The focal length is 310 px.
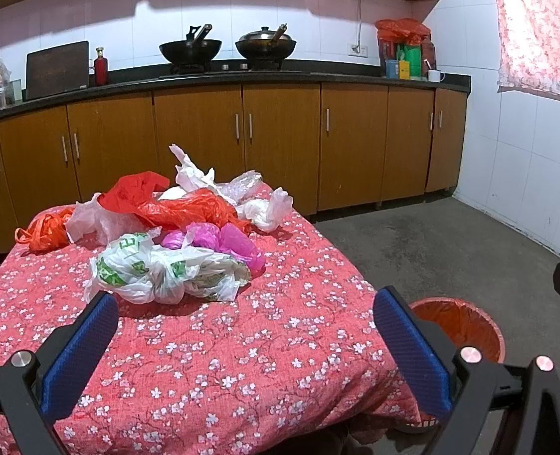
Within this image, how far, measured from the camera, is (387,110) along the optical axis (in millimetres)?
1509

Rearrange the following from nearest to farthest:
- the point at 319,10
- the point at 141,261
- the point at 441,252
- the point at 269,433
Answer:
the point at 269,433
the point at 141,261
the point at 441,252
the point at 319,10

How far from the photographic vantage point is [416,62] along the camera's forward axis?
1.79 metres

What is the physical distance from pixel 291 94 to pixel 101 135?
85.8 cm

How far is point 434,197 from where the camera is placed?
6.629ft

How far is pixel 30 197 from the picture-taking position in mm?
1060

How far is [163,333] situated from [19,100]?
5.829 ft

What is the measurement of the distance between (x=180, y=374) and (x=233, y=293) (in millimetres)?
123

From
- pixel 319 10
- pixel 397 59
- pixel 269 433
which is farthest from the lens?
pixel 397 59

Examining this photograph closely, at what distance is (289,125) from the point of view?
1.37 meters

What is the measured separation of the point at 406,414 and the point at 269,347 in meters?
0.20

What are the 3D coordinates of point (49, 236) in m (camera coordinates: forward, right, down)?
(0.410, -0.383, 0.023)

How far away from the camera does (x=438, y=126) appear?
167.5 centimetres

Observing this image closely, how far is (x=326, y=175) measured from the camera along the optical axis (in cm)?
155.1

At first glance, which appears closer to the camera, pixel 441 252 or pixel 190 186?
pixel 190 186

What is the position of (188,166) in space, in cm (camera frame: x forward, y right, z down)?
(47.7, -14.8, -9.8)

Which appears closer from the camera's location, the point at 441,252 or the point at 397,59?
the point at 441,252

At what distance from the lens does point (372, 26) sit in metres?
1.83

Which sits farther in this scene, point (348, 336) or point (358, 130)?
point (358, 130)

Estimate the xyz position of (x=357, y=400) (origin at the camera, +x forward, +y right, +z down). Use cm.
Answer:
(27.9, 8.4, 18.1)

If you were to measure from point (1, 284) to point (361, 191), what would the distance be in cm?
164.1

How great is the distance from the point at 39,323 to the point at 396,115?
68.40 inches

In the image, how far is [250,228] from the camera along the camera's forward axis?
0.51m
